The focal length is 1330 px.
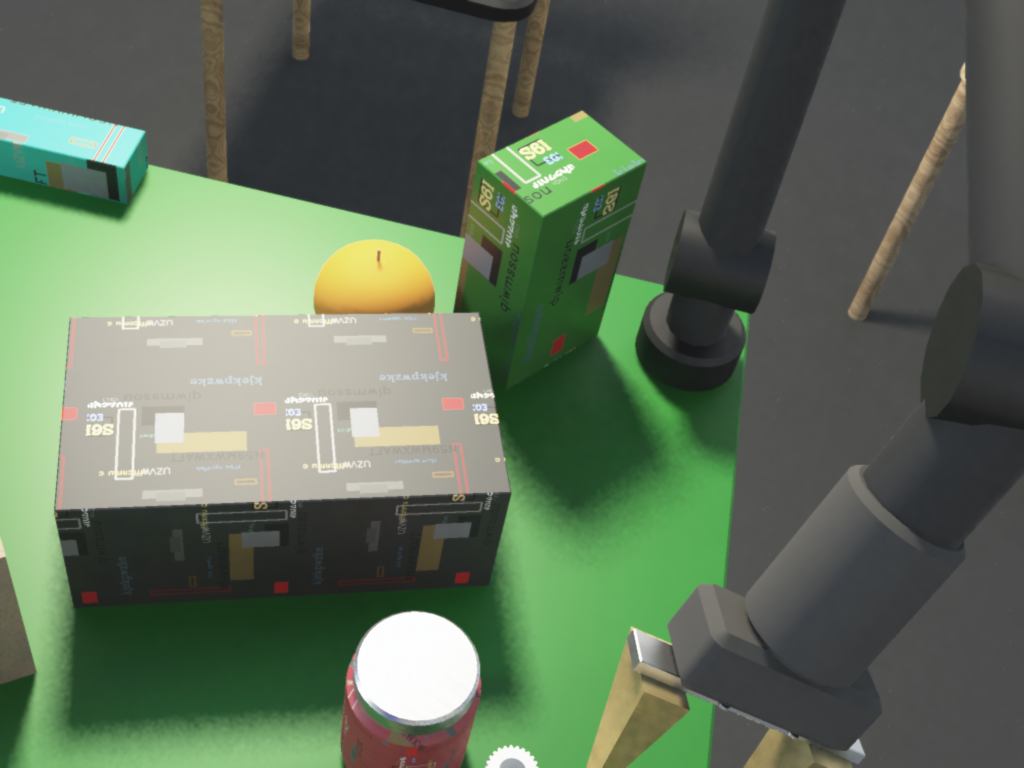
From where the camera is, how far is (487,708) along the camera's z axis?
0.765 meters

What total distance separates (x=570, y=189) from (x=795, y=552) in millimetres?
367

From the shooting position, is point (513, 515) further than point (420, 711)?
Yes

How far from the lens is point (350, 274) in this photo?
0.871 m

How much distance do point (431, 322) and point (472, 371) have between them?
4.5cm

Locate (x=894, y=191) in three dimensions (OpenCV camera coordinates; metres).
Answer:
(0.637, -0.321, 2.212)

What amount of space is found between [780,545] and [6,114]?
1106mm

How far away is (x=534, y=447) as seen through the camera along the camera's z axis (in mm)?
892

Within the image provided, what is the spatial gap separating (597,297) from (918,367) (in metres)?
1.164

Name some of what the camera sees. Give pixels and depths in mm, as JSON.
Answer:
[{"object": "box", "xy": [277, 457], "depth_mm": 734}]

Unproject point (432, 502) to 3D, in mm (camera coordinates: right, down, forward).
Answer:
(-44, 66, 738)

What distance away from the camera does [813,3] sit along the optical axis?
2.483 feet

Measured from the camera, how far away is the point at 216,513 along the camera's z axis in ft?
2.347

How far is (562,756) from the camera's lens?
0.753 metres

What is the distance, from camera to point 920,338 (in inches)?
78.53

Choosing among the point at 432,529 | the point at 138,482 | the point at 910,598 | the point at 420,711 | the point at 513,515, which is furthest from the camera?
the point at 513,515

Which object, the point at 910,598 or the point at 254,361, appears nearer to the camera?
the point at 910,598

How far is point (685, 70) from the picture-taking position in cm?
234.6
